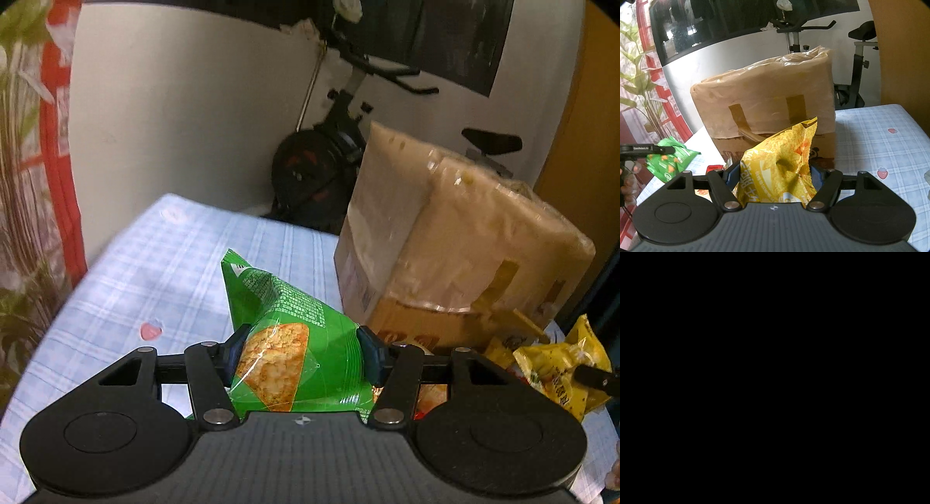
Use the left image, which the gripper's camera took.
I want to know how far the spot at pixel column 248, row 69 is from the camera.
about 107.2 cm
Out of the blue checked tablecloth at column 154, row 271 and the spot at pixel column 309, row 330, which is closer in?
the spot at pixel column 309, row 330
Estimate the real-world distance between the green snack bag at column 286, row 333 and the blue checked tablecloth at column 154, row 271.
about 30.3 cm
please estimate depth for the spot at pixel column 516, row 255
about 23.3 cm
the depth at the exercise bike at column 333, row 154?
about 121.8 cm
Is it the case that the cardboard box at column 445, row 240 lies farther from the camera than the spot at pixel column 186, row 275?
nope
